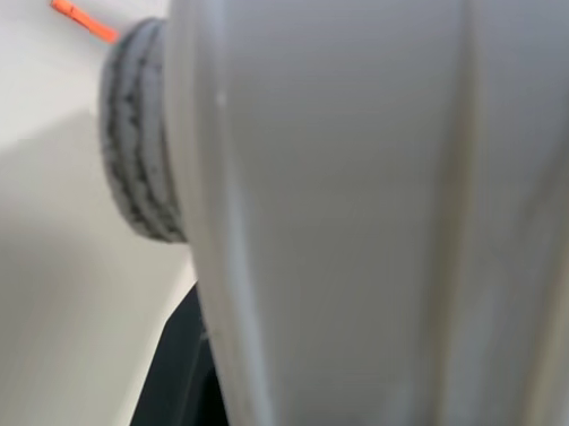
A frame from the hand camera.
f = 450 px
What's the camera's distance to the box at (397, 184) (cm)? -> The box at (397, 184) sits about 5.4 centimeters away.
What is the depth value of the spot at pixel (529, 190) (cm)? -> The spot at pixel (529, 190) sits about 5.4 centimeters away.
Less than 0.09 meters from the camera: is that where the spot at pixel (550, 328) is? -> yes
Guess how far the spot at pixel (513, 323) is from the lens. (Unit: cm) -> Looks like 6.0 centimeters.
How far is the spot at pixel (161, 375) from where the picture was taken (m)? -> 0.063 meters, roughly.
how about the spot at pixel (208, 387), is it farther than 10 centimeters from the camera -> no
